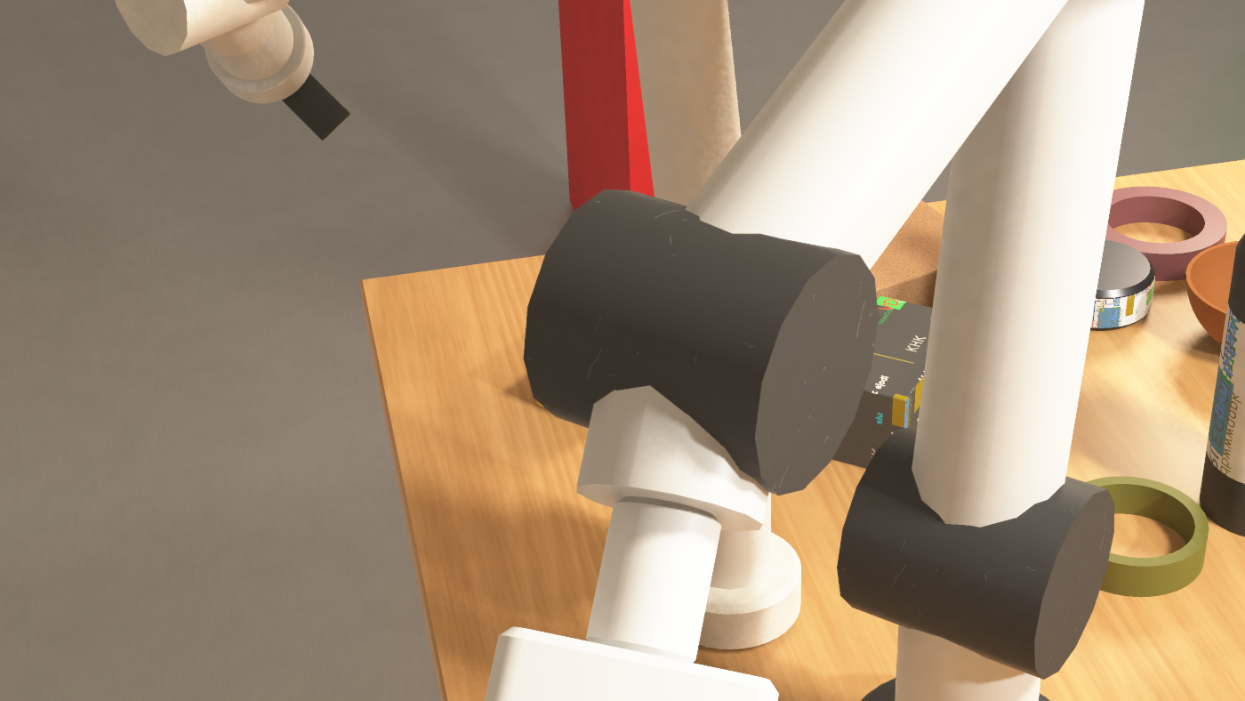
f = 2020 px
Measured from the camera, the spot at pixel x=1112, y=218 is 1613 millimeters away.
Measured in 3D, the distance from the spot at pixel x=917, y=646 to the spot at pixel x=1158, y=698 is 217 millimeters.
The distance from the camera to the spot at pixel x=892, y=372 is 1341 millimeters.
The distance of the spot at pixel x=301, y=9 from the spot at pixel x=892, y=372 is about 2619 millimeters.
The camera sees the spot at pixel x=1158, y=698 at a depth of 1160 millimeters.
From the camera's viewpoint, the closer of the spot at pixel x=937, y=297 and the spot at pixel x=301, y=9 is the spot at pixel x=937, y=297.
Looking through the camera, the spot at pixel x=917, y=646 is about 1021 millimeters away.
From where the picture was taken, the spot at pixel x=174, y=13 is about 1037 millimeters away.
